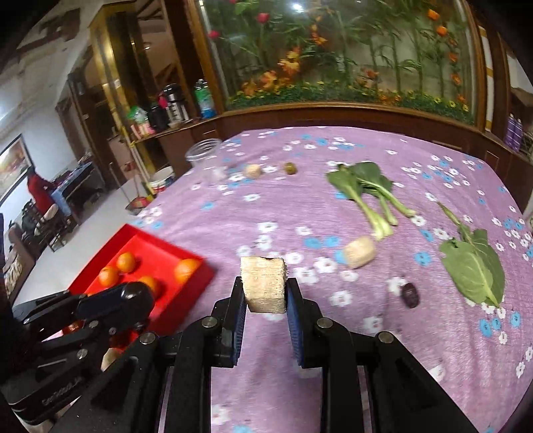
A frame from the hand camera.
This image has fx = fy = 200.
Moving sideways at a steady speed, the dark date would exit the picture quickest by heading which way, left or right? right
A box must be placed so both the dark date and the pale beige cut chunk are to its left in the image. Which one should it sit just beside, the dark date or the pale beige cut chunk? the dark date
